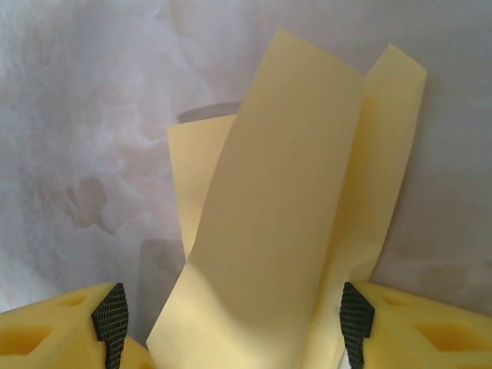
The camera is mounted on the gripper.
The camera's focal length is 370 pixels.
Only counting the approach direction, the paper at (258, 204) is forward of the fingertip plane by 0.9 in.
